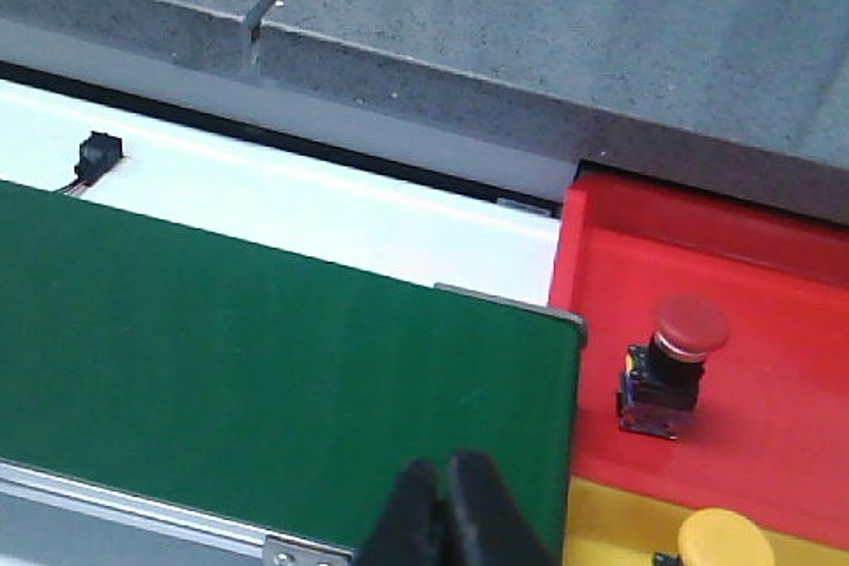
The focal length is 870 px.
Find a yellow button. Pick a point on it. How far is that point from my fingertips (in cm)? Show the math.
Where the fingertips would meet: at (460, 526), depth ≈ 11.7 cm
Yellow button: at (724, 550), depth ≈ 33.7 cm
Forward = object depth − fingertip depth = 33.7 − 11.7 = 22.0 cm
Right of the fingertips ≈ 10.7 cm
Down from the fingertips ≈ 6.9 cm
Distance = √(forward² + right² + down²) = √(22.0² + 10.7² + 6.9²) = 25.4 cm
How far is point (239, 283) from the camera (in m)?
0.408
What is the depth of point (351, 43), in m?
0.540
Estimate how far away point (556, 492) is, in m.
0.354
